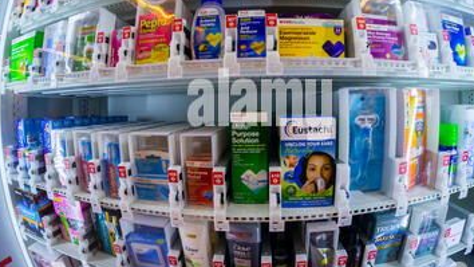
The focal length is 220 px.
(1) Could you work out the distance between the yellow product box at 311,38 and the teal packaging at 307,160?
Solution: 25.2 cm
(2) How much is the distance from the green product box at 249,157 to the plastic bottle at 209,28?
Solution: 27.8 cm
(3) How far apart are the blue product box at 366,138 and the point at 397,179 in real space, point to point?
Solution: 9.4 cm
